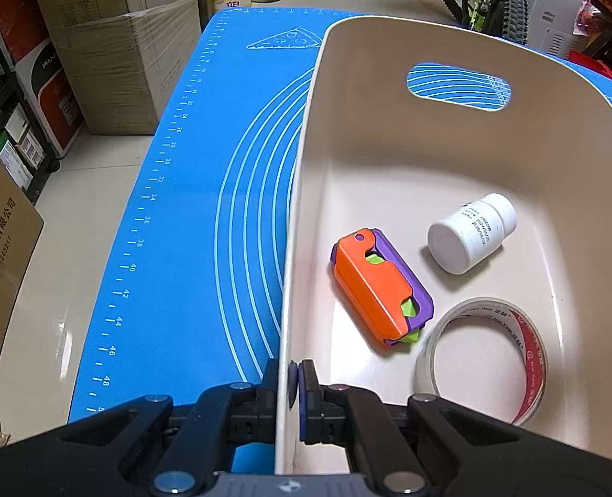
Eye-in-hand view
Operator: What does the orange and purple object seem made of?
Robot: Plastic
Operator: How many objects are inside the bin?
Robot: Three
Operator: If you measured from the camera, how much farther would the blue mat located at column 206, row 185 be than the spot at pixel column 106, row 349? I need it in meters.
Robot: That's about 0.074 metres.
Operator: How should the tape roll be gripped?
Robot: By its rim, one finger inside
